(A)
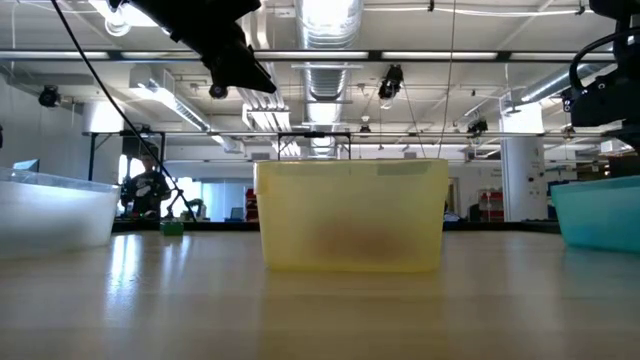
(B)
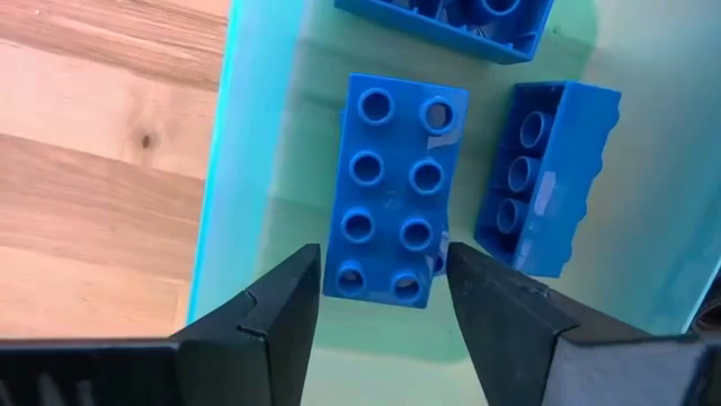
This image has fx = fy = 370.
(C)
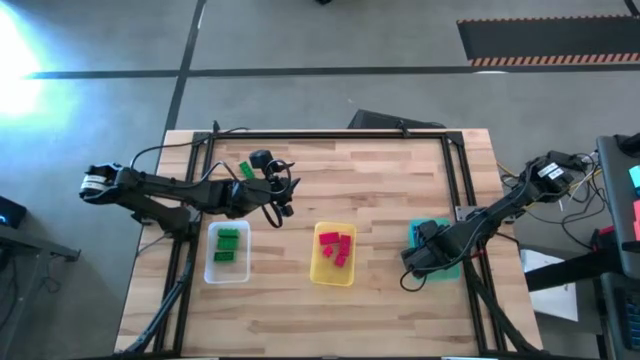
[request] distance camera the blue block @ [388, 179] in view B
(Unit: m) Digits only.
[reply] 0.096
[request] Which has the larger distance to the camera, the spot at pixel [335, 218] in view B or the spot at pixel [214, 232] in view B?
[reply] spot at pixel [214, 232] in view B
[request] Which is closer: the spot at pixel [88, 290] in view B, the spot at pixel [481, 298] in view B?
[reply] spot at pixel [481, 298] in view B
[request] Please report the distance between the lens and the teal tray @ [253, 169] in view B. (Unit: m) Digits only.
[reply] 0.137
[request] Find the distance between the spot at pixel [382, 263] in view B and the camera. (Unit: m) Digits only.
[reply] 0.097
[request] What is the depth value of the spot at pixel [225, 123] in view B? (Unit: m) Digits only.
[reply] 0.132
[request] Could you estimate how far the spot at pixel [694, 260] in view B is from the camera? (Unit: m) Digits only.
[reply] 0.157
